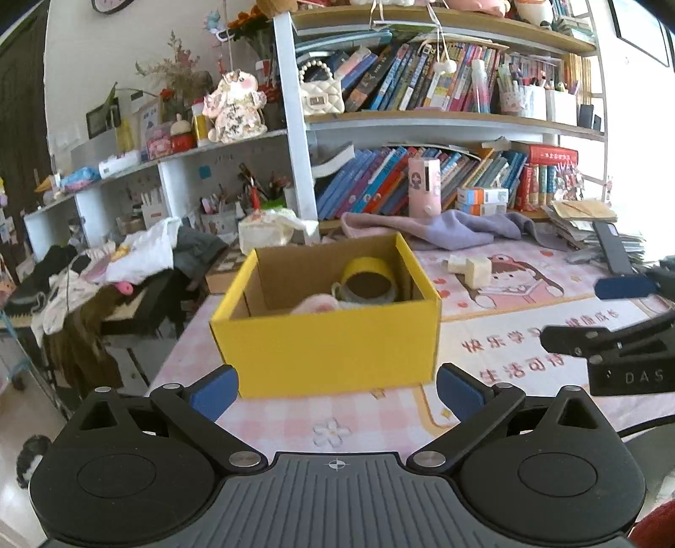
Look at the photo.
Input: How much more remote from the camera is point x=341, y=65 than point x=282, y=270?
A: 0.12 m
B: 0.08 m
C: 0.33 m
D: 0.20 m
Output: A: 0.12 m
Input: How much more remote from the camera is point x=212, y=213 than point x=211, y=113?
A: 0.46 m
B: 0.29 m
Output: B: 0.29 m
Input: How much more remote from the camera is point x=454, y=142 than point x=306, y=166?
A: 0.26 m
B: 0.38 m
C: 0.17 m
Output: C: 0.17 m
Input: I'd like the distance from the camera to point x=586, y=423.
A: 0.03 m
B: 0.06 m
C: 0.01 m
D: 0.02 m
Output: B: 0.06 m
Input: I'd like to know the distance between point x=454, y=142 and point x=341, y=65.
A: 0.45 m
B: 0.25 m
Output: A: 0.45 m
